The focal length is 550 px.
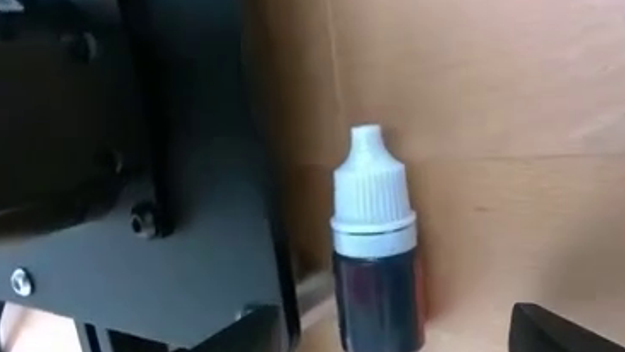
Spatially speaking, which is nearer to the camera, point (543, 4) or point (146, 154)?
point (543, 4)

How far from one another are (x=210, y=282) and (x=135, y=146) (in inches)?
1.47

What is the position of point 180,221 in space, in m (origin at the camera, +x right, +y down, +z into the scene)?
(-0.031, 0.011, 0.133)

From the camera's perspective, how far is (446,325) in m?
0.121

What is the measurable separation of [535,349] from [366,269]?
0.135 feet

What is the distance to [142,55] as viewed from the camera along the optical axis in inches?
4.95

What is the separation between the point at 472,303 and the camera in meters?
0.116

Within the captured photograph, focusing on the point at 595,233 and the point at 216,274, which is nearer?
the point at 595,233

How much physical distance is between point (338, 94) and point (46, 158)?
0.062 m

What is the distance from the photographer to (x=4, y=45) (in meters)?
0.098

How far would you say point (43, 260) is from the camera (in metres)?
0.172

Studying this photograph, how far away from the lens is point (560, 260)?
103 mm

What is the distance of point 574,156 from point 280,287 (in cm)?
6.5

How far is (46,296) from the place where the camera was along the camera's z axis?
0.579 ft

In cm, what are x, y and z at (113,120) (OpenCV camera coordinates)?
(-3.9, -1.1, 11.2)

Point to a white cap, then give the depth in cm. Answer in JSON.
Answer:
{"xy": [371, 193], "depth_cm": 11.3}

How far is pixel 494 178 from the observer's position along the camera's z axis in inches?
4.27
